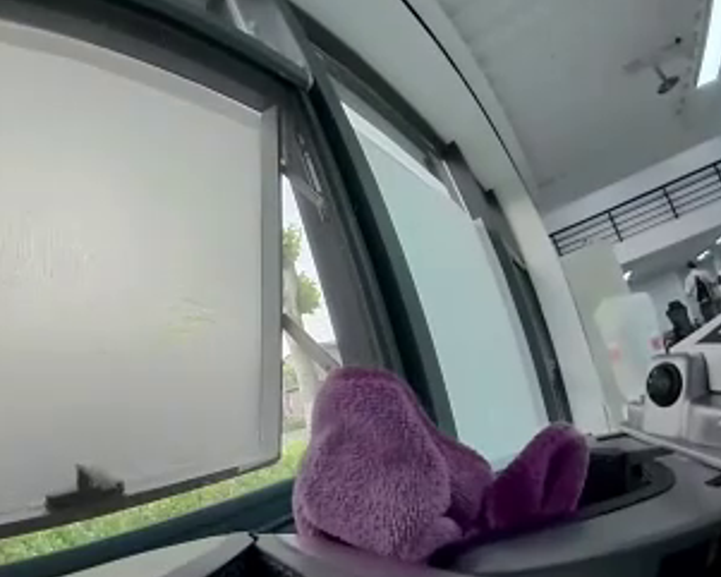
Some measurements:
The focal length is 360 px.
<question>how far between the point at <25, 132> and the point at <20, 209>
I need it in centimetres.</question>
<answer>11.6 centimetres</answer>
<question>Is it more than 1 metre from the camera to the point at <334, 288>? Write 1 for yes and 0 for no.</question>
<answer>0</answer>
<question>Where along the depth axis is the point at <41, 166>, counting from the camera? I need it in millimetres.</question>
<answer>363 millimetres</answer>
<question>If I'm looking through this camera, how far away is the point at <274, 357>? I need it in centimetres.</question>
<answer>66.9 centimetres</answer>
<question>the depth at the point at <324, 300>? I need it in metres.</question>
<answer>0.653 metres</answer>
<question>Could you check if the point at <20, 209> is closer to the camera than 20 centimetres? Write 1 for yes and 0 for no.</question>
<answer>0</answer>
